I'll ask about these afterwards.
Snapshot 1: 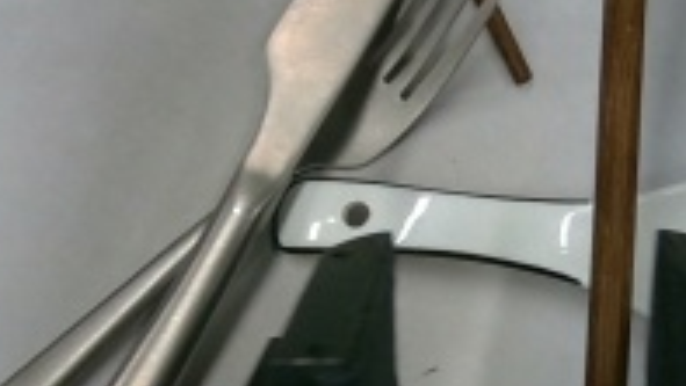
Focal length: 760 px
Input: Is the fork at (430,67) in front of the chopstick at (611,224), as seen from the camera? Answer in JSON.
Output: {"estimate": false}
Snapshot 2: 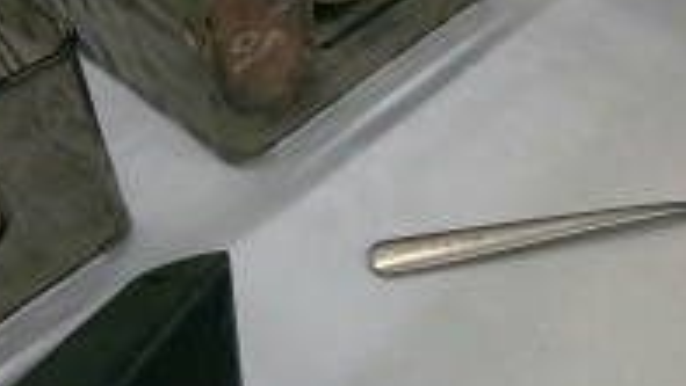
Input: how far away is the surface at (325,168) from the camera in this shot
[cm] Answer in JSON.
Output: {"estimate_cm": 27.1}
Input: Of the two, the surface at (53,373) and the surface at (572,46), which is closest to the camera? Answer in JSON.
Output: {"estimate": "surface at (53,373)"}
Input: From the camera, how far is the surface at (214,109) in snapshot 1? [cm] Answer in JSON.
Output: {"estimate_cm": 18.9}
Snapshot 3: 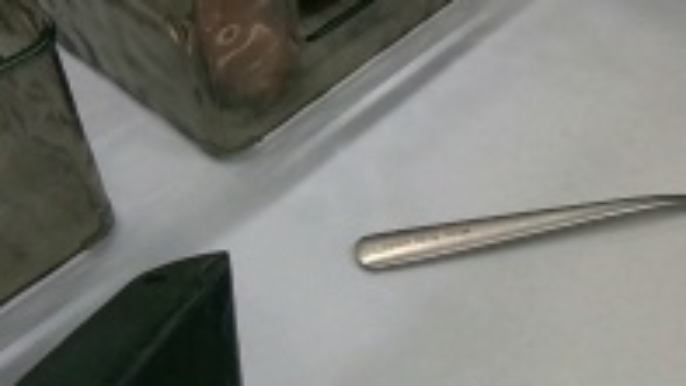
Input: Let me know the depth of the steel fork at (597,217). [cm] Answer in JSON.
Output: {"estimate_cm": 25.2}
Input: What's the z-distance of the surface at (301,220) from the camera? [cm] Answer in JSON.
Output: {"estimate_cm": 25.4}
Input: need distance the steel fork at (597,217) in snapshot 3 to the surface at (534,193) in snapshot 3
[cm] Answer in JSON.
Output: {"estimate_cm": 2.4}
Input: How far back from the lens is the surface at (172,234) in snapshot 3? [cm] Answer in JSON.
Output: {"estimate_cm": 25.0}
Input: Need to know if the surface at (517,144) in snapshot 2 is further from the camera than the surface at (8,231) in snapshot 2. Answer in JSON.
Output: {"estimate": true}
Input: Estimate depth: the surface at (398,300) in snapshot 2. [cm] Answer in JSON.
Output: {"estimate_cm": 23.7}
